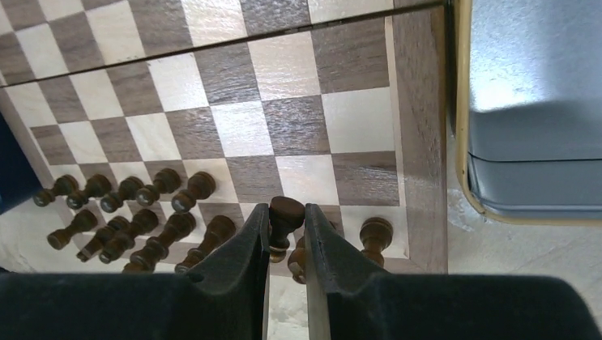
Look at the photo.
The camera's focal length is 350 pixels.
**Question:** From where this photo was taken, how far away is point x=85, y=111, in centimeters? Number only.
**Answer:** 21.4

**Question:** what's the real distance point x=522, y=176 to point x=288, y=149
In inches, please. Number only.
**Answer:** 4.4

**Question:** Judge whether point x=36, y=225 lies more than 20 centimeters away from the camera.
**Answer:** yes

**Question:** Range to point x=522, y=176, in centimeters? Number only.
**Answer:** 16.8

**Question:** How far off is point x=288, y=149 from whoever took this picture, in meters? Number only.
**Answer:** 0.180

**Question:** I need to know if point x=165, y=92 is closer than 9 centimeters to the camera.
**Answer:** no

